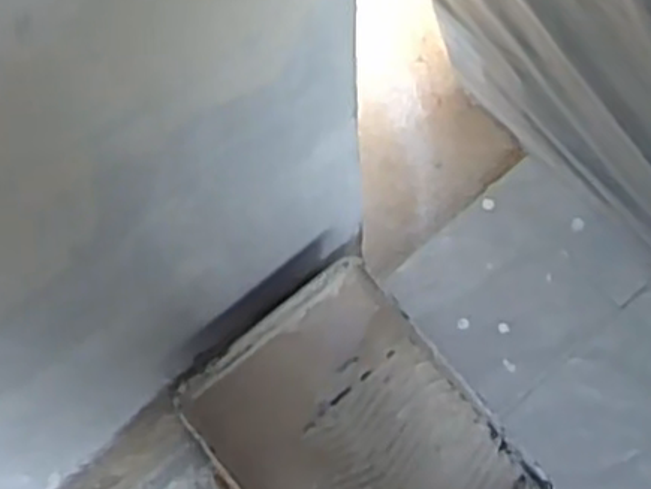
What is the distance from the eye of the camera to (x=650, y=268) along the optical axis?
1571mm

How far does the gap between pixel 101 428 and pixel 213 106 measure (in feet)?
1.932

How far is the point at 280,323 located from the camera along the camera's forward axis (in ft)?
3.691

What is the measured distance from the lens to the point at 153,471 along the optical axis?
1553 millimetres

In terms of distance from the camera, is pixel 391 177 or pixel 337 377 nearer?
pixel 337 377

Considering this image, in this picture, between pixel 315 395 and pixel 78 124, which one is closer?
pixel 78 124

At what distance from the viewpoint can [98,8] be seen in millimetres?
507

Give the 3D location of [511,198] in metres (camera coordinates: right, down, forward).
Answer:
(0.313, -0.079, 1.637)

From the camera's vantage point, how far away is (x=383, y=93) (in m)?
1.771

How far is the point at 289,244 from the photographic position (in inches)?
42.84

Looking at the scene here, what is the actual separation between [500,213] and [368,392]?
0.605 m

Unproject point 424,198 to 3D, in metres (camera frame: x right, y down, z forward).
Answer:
(0.174, -0.082, 1.703)

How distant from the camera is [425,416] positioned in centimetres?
111.2

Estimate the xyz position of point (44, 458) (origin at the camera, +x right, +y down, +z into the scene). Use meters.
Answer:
(-0.317, 0.241, 1.083)

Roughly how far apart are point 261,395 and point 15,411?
315 mm

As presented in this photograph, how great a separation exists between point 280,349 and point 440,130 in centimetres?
72.1

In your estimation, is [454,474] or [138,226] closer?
[138,226]

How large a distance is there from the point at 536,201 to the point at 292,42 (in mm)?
1006

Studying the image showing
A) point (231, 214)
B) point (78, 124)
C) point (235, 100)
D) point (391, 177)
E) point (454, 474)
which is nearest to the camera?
point (78, 124)

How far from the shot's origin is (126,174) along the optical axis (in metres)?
0.662

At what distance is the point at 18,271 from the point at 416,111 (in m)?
1.167

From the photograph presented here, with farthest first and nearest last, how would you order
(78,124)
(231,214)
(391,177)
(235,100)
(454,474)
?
(391,177), (454,474), (231,214), (235,100), (78,124)

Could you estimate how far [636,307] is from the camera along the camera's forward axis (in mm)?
1579
